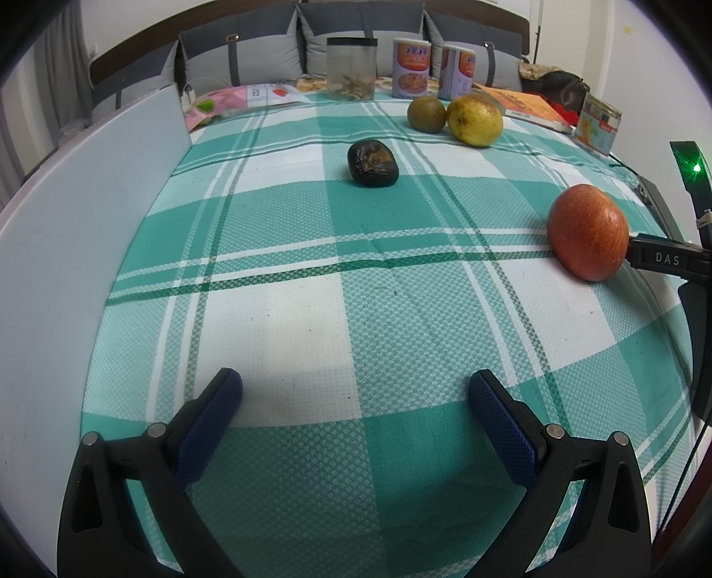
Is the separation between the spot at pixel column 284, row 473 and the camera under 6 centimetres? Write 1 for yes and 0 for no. 0
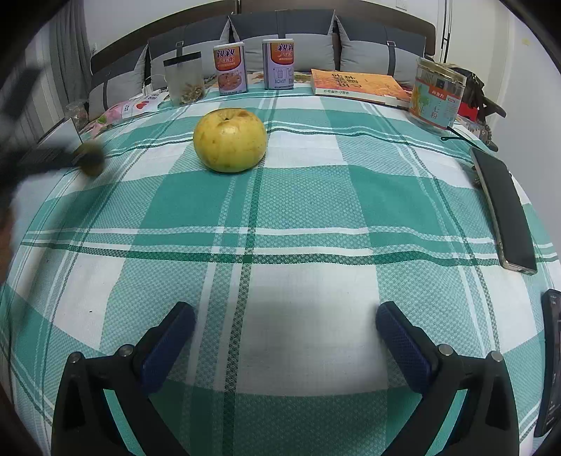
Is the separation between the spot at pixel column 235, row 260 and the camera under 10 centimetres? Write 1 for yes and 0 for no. 0
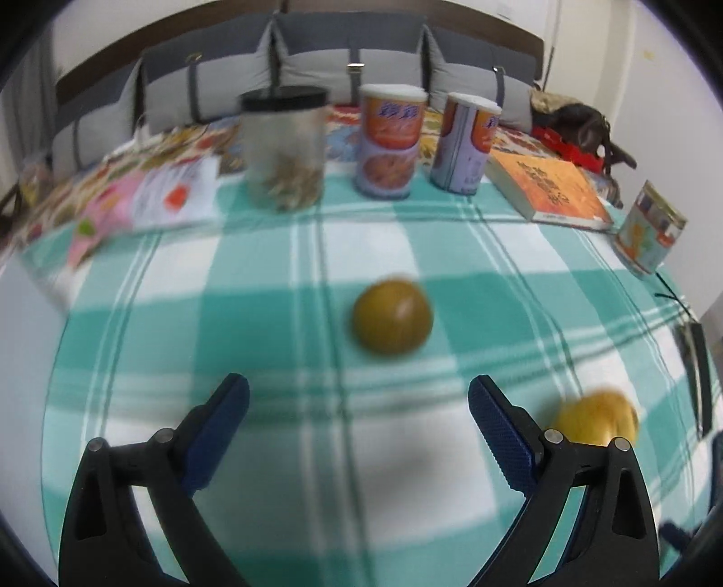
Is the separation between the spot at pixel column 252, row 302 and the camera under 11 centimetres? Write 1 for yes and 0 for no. 0
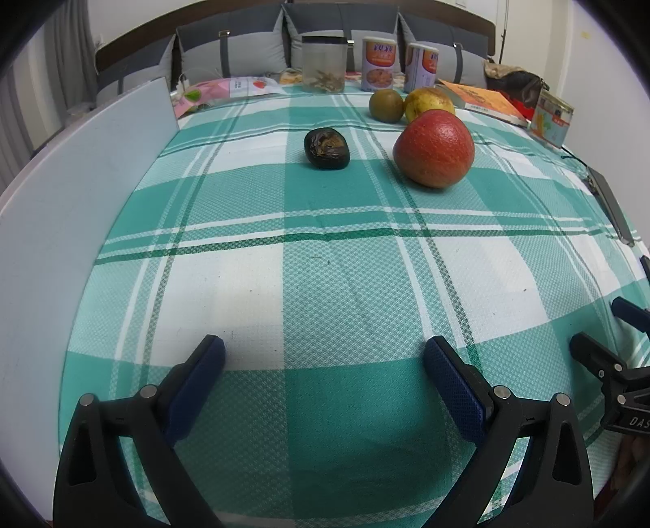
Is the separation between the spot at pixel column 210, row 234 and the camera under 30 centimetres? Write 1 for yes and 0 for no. 1
